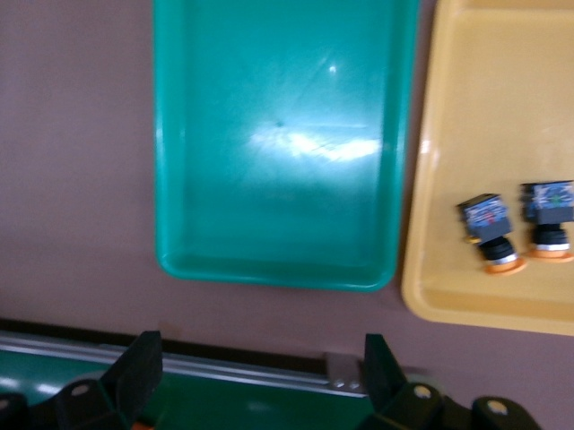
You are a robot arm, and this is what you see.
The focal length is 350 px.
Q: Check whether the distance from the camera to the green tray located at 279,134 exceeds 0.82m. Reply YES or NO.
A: NO
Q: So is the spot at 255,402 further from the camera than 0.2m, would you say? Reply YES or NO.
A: YES
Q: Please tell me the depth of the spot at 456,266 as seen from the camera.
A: 0.368m
